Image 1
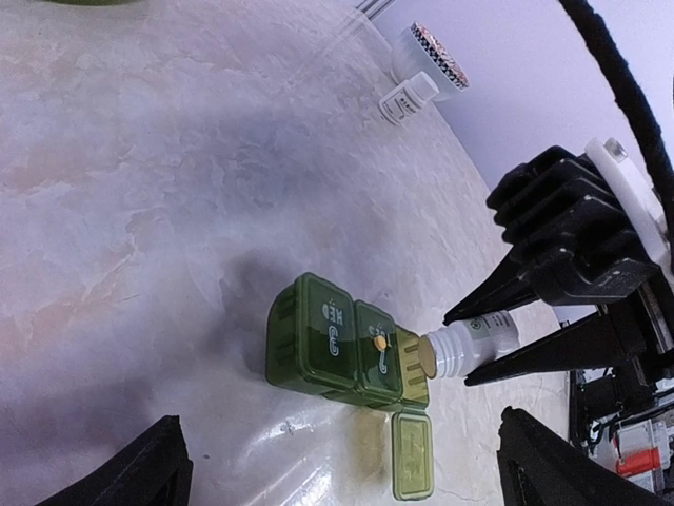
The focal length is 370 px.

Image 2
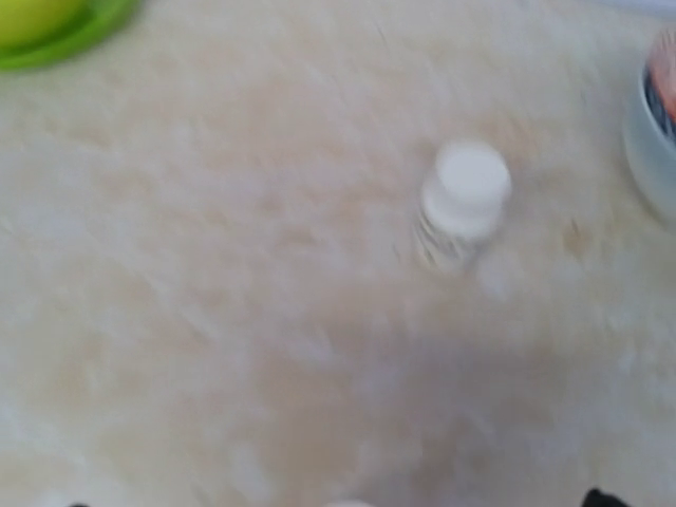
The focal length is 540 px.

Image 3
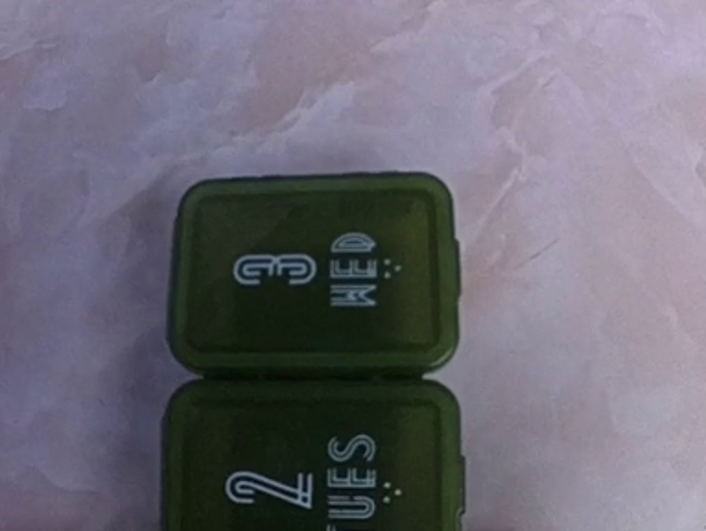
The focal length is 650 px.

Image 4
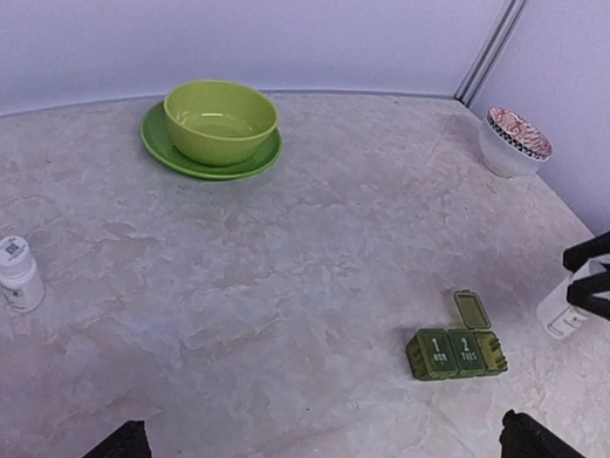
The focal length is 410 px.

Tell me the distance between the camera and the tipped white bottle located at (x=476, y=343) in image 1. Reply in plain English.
Approximately 6.3 in.

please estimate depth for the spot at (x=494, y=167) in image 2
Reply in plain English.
The camera is 8.0 in from the spot at (x=494, y=167) in image 2.

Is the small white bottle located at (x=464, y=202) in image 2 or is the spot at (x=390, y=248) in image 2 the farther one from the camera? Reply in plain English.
The spot at (x=390, y=248) in image 2 is the more distant one.

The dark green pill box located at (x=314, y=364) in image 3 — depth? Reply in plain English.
3.4 in.

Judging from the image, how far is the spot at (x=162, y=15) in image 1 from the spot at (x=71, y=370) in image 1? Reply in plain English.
About 8.4 in apart.

